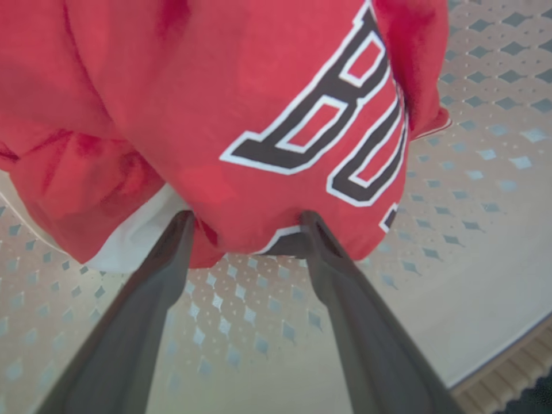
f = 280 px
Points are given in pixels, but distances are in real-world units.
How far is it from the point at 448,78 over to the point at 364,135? 9.9 centimetres
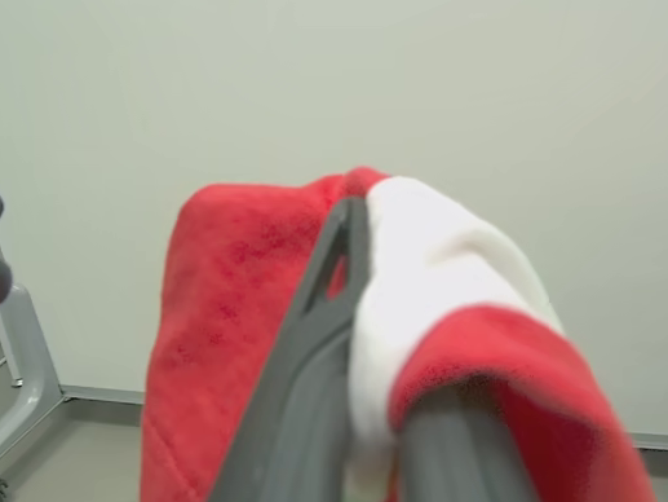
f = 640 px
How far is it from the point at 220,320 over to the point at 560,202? 55.9 centimetres
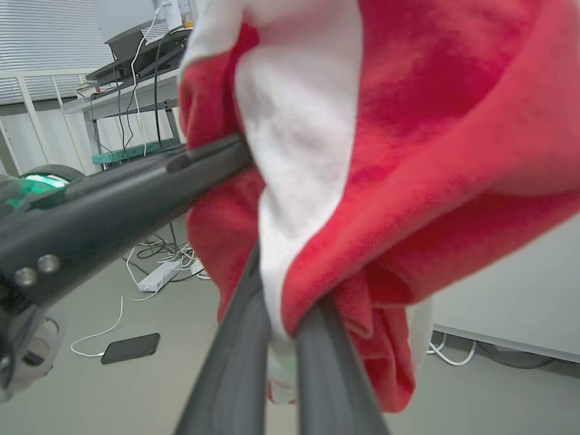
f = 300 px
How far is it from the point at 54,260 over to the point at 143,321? 110.6 centimetres
